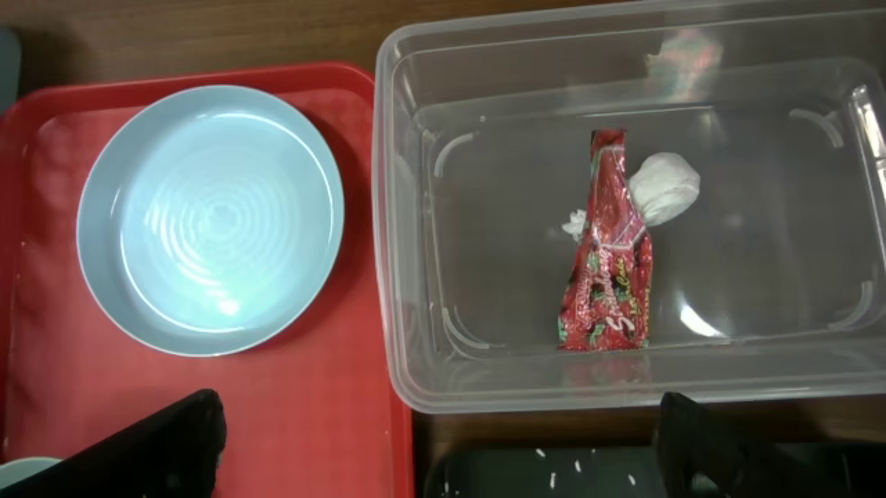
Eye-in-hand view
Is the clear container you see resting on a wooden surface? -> Yes, it is.
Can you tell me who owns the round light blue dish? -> I can't tell who owns the dish from a photo.
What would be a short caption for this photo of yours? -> Plastic bin beside a red tray
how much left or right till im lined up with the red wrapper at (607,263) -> 9.9 cm to the right
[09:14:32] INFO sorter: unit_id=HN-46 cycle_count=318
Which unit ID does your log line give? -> HN-46
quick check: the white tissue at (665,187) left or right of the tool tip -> right
